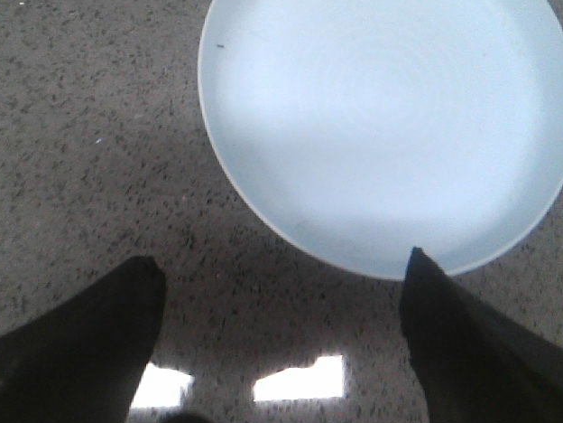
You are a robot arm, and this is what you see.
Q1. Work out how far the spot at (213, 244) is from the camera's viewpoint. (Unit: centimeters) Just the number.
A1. 20.6

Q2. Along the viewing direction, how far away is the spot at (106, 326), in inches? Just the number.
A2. 3.4

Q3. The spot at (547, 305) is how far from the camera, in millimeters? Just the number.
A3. 220

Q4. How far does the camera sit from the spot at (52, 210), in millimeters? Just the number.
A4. 201

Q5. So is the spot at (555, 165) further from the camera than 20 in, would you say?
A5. no

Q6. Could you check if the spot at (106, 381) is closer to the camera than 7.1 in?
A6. yes

